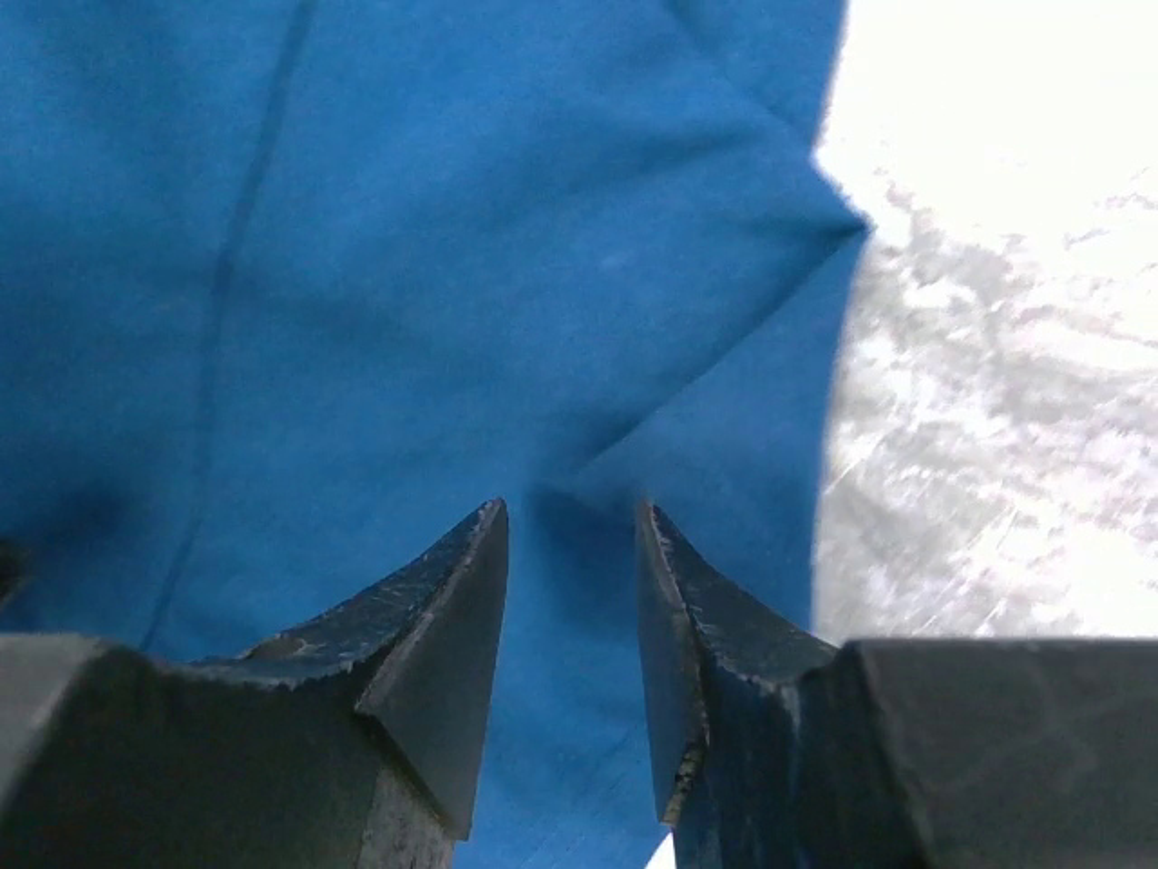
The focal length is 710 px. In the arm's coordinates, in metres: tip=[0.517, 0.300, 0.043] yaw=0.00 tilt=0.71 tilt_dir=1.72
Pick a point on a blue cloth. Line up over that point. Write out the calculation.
Blue cloth: pixel (359, 270)
Going straight down, the gripper lands at: (582, 494)
Error right in the image ~ -0.048 m
Error up in the image ~ 0.052 m
Image right, in the arm's axes = (cos(yaw), sin(yaw)) = (cos(0.00), sin(0.00)) = (1.000, 0.000)
Image up, in the arm's axes = (-sin(yaw), cos(yaw)) = (0.000, 1.000)
Move = error right * image right + error up * image up = -0.048 * (1.000, 0.000) + 0.052 * (0.000, 1.000) = (-0.048, 0.052) m
New position = tip + move = (0.517, 0.300) + (-0.048, 0.052) = (0.469, 0.352) m
Length of the move = sqrt((-0.048)**2 + 0.052**2) = 0.071 m
Already lined up (within 0.02 m)? 0.071 >= 0.02, so no
